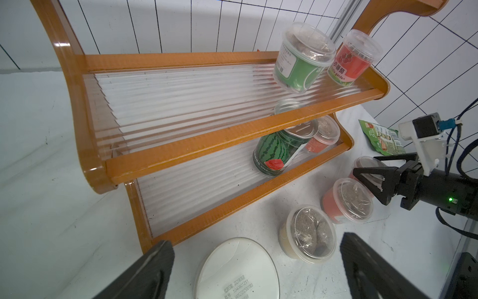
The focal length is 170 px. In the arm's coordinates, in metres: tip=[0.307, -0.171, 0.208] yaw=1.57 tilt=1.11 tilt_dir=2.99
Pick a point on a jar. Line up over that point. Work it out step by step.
Jar: pixel (237, 269)
Spot straight below the gripper: (218, 259)
Gap right in the image ~ 0.019 m
Gap up in the image ~ -0.009 m
Image right, in the arm's axes = (cos(yaw), sin(yaw)) = (cos(1.57), sin(1.57)) = (0.001, 1.000)
Image up, in the arm's axes = (-sin(yaw), cos(yaw)) = (-1.000, 0.001)
Move = gap right * image right + gap up * image up = 0.019 * (0.001, 1.000) + (-0.009) * (-1.000, 0.001) = (0.009, 0.019) m
New position = tip + move = (0.307, -0.171) + (0.009, 0.019) = (0.316, -0.152) m
Distance to move = sqrt(0.009**2 + 0.019**2) = 0.021 m
Lined up to begin with (within 0.02 m)? 0.021 >= 0.02, so no
